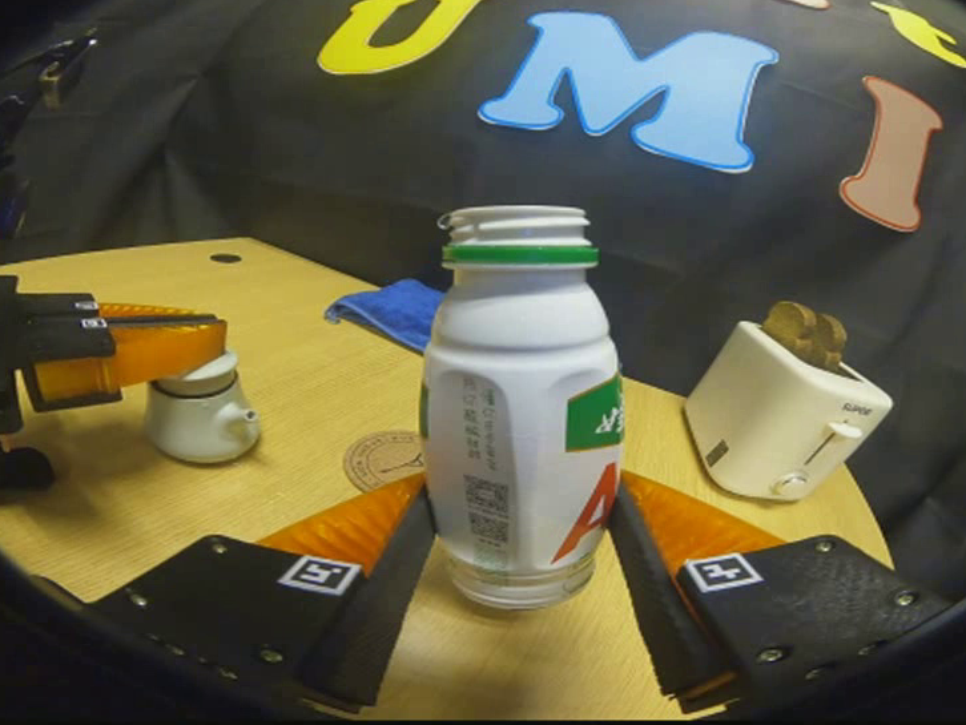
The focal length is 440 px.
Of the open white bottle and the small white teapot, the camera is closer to the open white bottle.
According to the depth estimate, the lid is one hundred ninety-one millimetres from the camera.
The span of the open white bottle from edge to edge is fifty-two millimetres.
